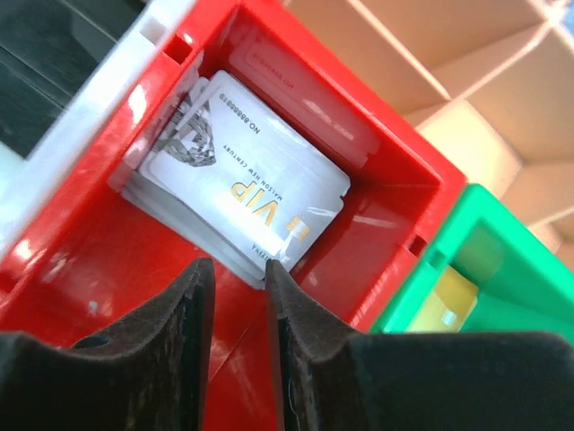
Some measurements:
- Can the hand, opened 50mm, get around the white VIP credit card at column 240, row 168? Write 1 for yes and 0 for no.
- 0
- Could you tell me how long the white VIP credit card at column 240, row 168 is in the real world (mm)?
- 88mm
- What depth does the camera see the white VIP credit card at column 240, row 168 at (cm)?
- 18.7cm
